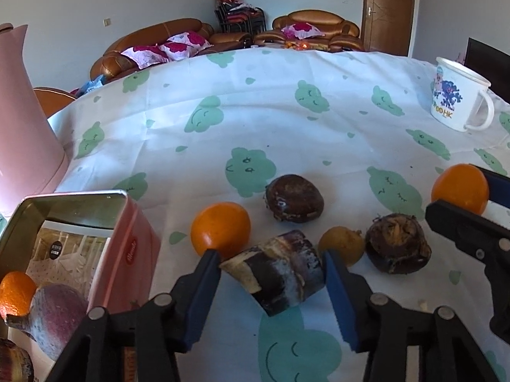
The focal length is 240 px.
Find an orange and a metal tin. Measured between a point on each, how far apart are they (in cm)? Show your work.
Orange: at (220, 226), depth ≈ 12.9 cm
Metal tin: at (122, 283), depth ≈ 10.1 cm
Gap across the image ≈ 5.8 cm
Depth gap = 12.9 - 10.1 = 2.8 cm
Total distance = √(gap across the image² + depth gap²) = √(5.8² + 2.8²) = 6.4 cm
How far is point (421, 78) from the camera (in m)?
0.329
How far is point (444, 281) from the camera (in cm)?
12.3
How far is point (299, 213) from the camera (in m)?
0.149
